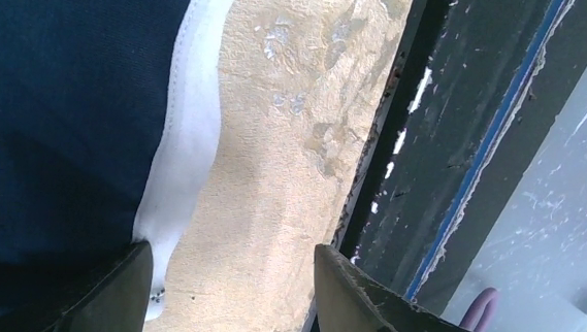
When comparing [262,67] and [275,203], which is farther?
[275,203]

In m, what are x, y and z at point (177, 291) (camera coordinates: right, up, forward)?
(-0.046, -0.049, 0.170)

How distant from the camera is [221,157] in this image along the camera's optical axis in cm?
14.7

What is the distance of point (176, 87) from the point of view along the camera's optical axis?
0.389ft

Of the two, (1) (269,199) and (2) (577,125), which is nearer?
(1) (269,199)

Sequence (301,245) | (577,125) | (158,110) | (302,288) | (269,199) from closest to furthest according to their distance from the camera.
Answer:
1. (158,110)
2. (269,199)
3. (301,245)
4. (302,288)
5. (577,125)

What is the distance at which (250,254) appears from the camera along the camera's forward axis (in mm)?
182

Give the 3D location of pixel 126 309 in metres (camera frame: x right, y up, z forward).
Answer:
(-0.044, -0.038, 0.113)

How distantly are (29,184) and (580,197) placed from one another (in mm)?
358

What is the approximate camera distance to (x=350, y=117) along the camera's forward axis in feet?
0.564

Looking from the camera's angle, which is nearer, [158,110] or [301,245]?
[158,110]

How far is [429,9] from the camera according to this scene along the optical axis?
0.164 meters

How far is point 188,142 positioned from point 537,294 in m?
0.412

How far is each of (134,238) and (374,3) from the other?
0.357 ft

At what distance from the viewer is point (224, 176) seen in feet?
0.499

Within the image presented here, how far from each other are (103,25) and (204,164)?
2.11 inches

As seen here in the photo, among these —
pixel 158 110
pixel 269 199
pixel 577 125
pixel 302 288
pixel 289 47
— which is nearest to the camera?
pixel 158 110

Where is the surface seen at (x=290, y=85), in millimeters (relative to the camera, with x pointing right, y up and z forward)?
(-1, 26, 147)

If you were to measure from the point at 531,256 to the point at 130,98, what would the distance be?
0.340m

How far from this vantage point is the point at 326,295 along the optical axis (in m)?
0.120

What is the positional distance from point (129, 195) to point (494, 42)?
0.155 meters

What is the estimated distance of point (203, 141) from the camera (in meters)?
0.134

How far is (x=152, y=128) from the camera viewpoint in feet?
0.396
